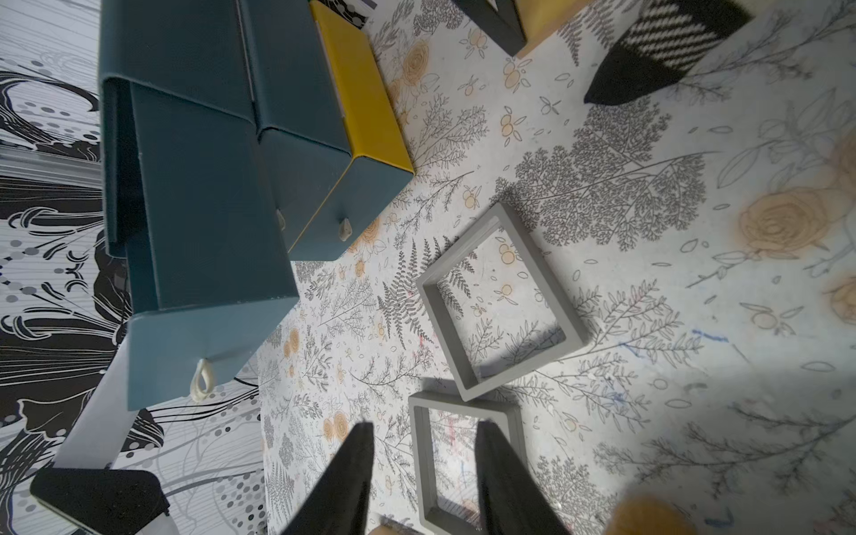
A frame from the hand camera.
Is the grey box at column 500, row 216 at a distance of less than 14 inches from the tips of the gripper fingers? Yes
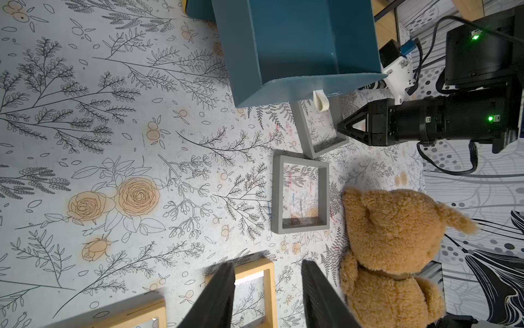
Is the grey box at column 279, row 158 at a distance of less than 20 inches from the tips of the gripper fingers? Yes
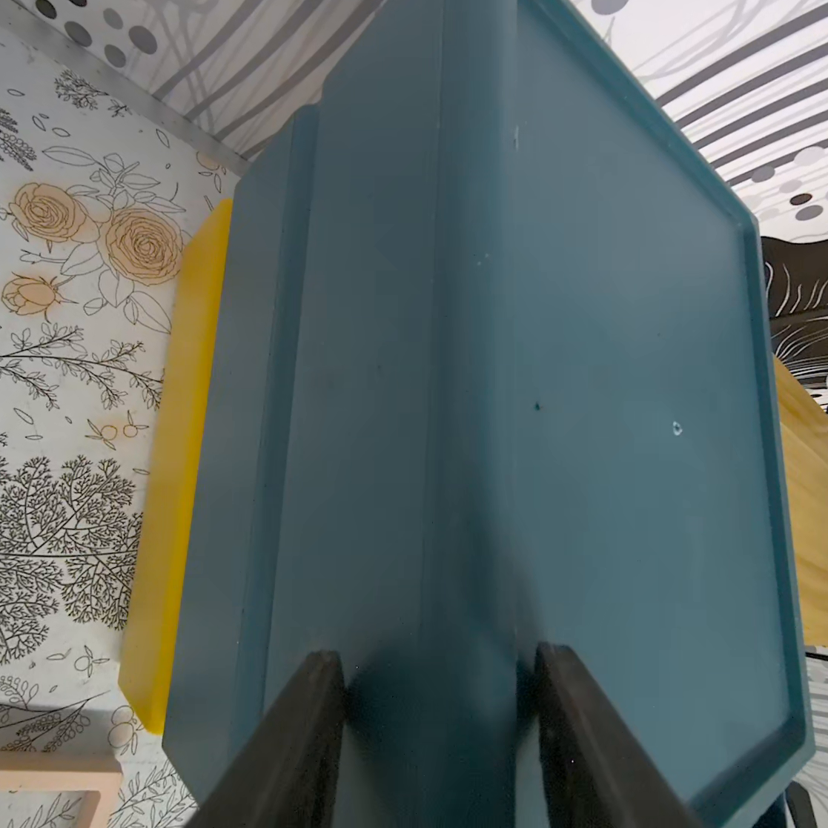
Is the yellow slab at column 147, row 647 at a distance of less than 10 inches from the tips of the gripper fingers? Yes
